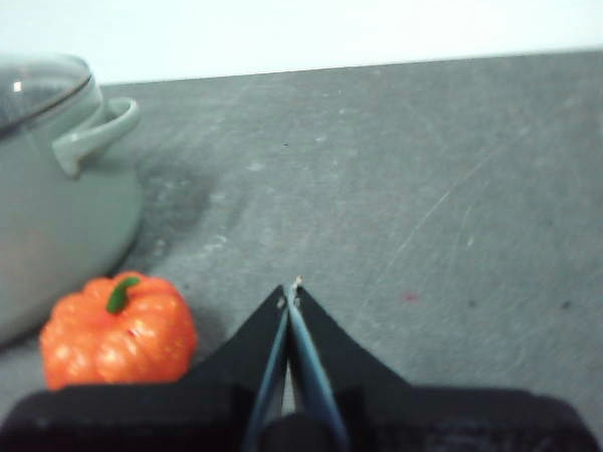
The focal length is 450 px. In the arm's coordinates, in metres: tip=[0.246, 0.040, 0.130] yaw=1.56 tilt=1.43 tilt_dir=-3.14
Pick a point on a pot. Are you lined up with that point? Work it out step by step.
Pot: pixel (52, 193)
Spot straight below the gripper: below the image
Offset right in the image: about -0.150 m
Offset up in the image: about 0.146 m
Image right, in the arm's axes = (cos(yaw), sin(yaw)) = (cos(1.56), sin(1.56)) = (0.011, 1.000)
Image up, in the arm's axes = (-sin(yaw), cos(yaw)) = (-1.000, 0.011)
Move = offset right * image right + offset up * image up = -0.150 * (0.011, 1.000) + 0.146 * (-1.000, 0.011) = (-0.148, -0.148) m
New position = tip + move = (0.246, 0.040) + (-0.148, -0.148) = (0.098, -0.108) m
Length of the move = sqrt((-0.148)^2 + (-0.148)^2) = 0.209 m
Lined up (within 0.02 m)? 0.209 >= 0.02, so no
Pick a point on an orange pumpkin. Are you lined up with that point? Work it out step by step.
Orange pumpkin: pixel (124, 330)
Spot straight below the gripper: below the image
Offset right in the image: about -0.094 m
Offset up in the image: about 0.070 m
Image right, in the arm's axes = (cos(yaw), sin(yaw)) = (cos(1.56), sin(1.56)) = (0.011, 1.000)
Image up, in the arm's axes = (-sin(yaw), cos(yaw)) = (-1.000, 0.011)
Move = offset right * image right + offset up * image up = -0.094 * (0.011, 1.000) + 0.070 * (-1.000, 0.011) = (-0.071, -0.093) m
New position = tip + move = (0.246, 0.040) + (-0.071, -0.093) = (0.175, -0.053) m
Length of the move = sqrt((-0.071)^2 + (-0.093)^2) = 0.117 m
Lined up (within 0.02 m)? 0.117 >= 0.02, so no
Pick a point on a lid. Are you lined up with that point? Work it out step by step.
Lid: pixel (7, 89)
Spot straight below the gripper: below the image
Offset right in the image: about -0.243 m
Offset up in the image: about 0.292 m
Image right, in the arm's axes = (cos(yaw), sin(yaw)) = (cos(1.56), sin(1.56)) = (0.011, 1.000)
Image up, in the arm's axes = (-sin(yaw), cos(yaw)) = (-1.000, 0.011)
Move = offset right * image right + offset up * image up = -0.243 * (0.011, 1.000) + 0.292 * (-1.000, 0.011) = (-0.295, -0.240) m
New position = tip + move = (0.246, 0.040) + (-0.295, -0.240) = (-0.049, -0.200) m
Length of the move = sqrt((-0.295)^2 + (-0.240)^2) = 0.380 m
Lined up (within 0.02 m)? 0.380 >= 0.02, so no
